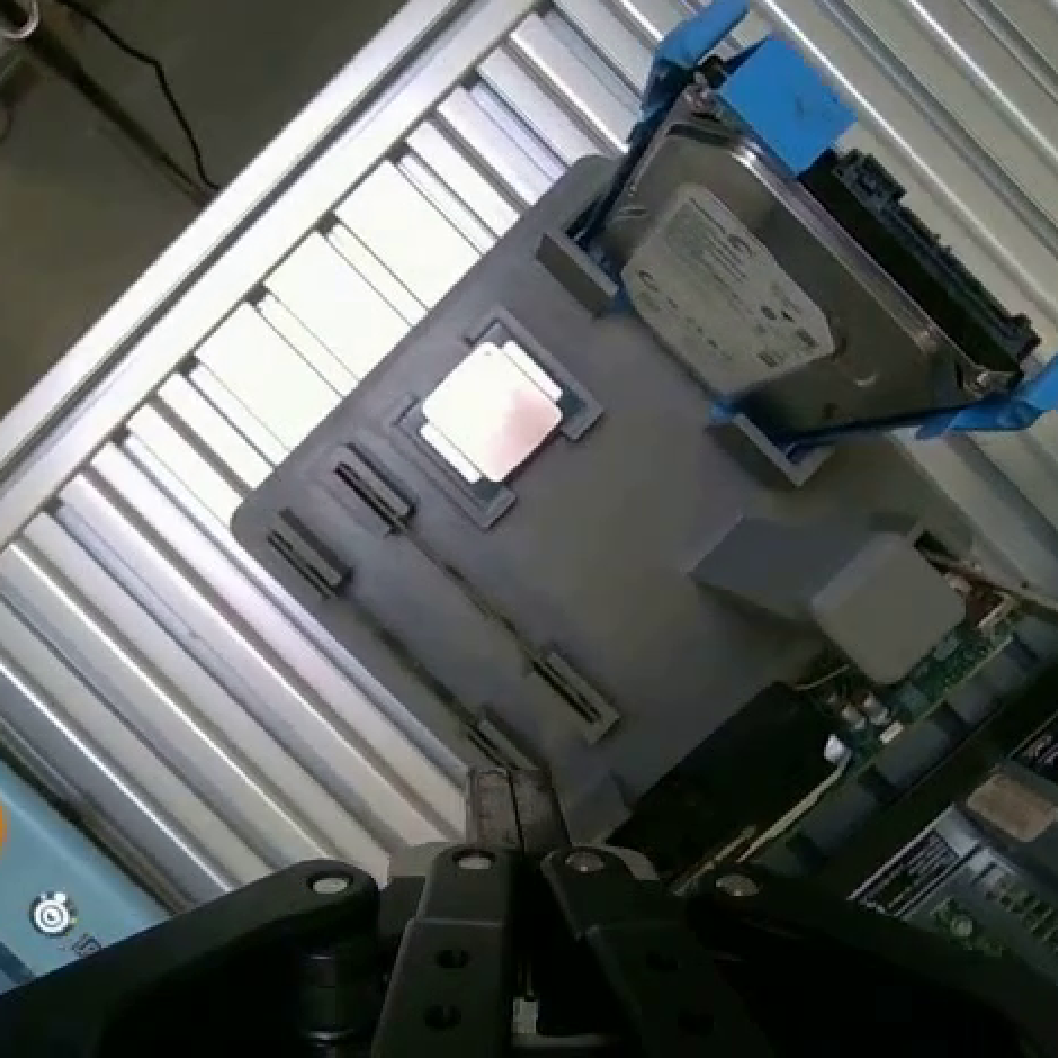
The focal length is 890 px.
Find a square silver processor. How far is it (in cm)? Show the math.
Location: (491, 415)
Endpoints: (446, 458), (540, 364)
Span in the image = √((540 − 446)² + (458 − 364)²) = 133 px
Actual span ≈ 5.0 cm
Distance = focal length × actual span ÷ span in the image = 890 × 5.0 ÷ 133 = 33.5 cm
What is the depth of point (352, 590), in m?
0.35
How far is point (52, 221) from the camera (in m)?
1.20
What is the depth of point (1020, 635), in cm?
35.4
